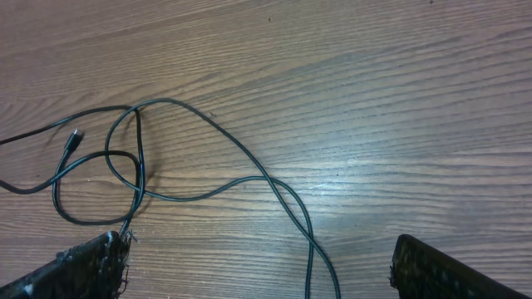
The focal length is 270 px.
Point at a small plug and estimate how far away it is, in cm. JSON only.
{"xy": [76, 136], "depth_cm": 35.4}
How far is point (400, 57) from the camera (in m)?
0.281
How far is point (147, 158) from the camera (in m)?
0.326
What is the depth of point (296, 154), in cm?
28.3
